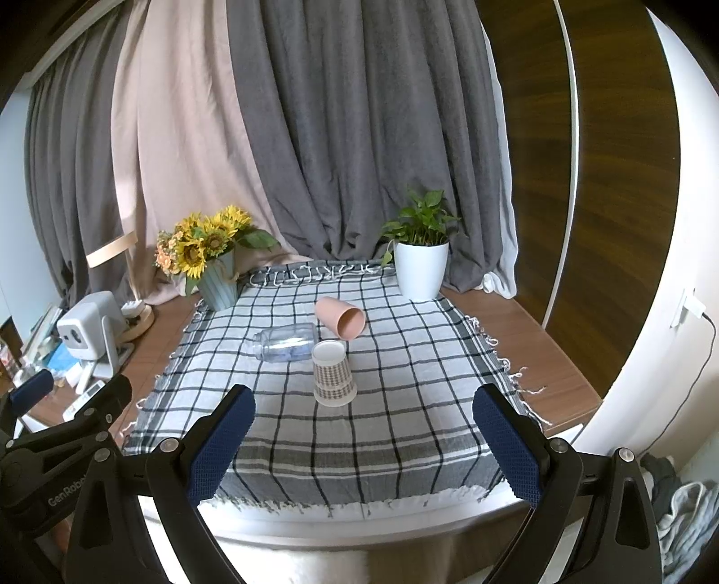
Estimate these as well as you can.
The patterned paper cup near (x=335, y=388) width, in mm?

57 mm

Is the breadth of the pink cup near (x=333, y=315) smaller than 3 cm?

no

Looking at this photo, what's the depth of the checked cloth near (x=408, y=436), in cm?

36.9 cm

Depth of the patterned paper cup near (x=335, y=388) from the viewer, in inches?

16.2 in

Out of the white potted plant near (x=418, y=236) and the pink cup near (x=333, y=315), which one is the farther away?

the white potted plant

